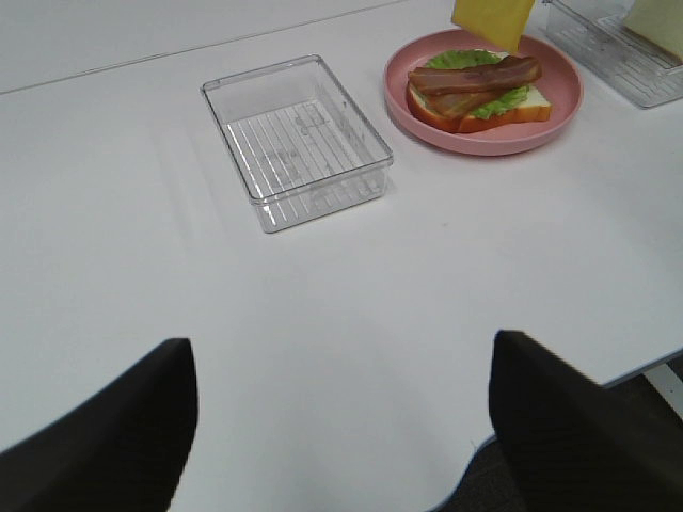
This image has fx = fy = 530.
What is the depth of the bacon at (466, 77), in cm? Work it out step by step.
Real span ≈ 13.3 cm
Endpoints: (413, 84), (540, 68)
Span in pixels = √((540 − 413)² + (84 − 68)²) = 128 px
Distance = focal length × real span ÷ span in pixels = 530 × 13.3 ÷ 128 = 55.1 cm
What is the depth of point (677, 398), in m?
1.070
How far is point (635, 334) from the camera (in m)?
0.399
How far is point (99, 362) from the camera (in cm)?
39.7
